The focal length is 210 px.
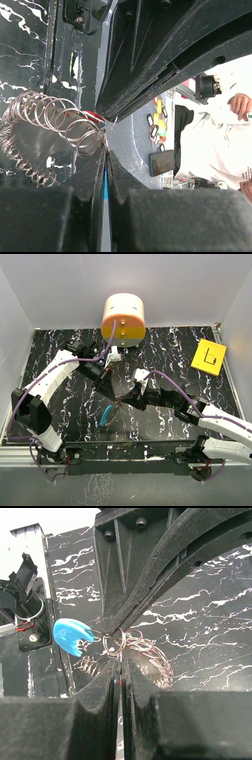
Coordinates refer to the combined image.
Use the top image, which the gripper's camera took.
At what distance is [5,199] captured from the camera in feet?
0.10

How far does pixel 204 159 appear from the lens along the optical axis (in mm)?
1025

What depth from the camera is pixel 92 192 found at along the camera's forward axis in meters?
0.07

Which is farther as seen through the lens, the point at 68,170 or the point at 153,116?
the point at 153,116

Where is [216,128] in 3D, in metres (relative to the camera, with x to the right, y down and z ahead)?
(0.445, 0.012, 1.063)

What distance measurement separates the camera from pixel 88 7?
45.8 centimetres

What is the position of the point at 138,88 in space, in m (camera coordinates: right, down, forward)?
(0.008, -0.023, 0.131)

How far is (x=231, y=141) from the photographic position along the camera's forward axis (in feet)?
3.37

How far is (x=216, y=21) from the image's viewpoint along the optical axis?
0.11m

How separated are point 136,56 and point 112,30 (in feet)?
0.10

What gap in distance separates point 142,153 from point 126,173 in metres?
0.57

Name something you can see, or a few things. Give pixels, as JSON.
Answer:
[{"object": "small red key", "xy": [93, 116]}]

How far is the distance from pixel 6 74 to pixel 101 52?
253 millimetres

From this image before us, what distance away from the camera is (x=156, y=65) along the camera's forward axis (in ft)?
0.40

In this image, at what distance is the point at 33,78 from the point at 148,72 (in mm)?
295

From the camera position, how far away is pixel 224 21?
107 mm

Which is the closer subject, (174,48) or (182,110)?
(174,48)
